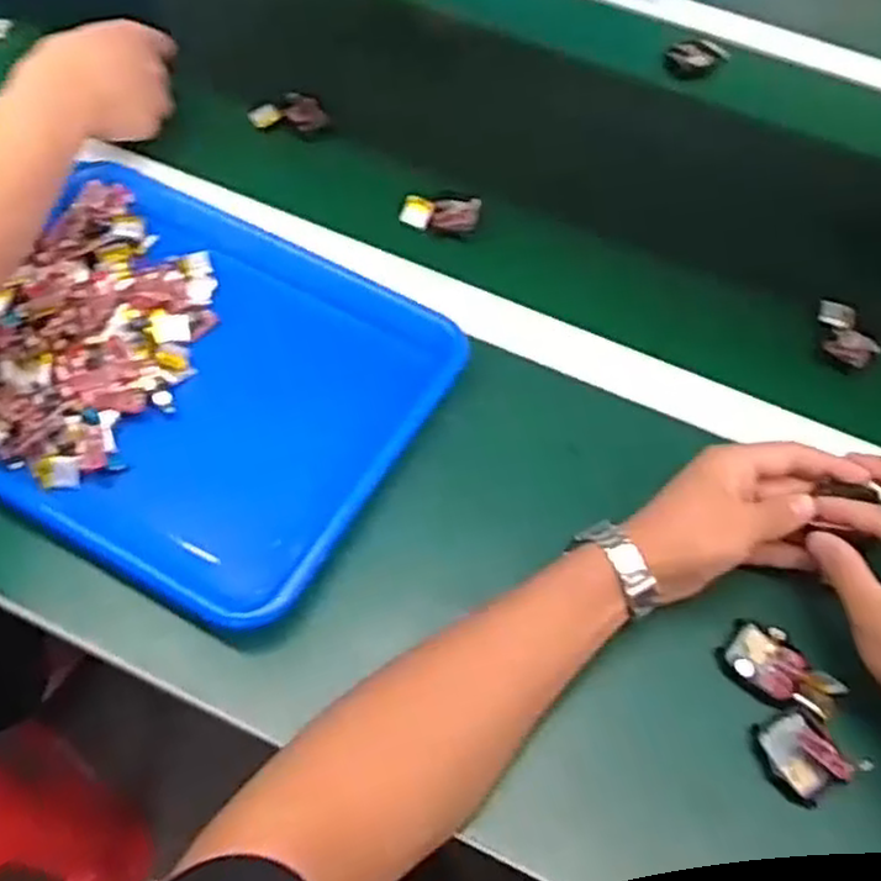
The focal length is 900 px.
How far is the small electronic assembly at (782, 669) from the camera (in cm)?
50.5
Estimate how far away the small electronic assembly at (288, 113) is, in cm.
73.8
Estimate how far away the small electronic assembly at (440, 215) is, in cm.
68.7
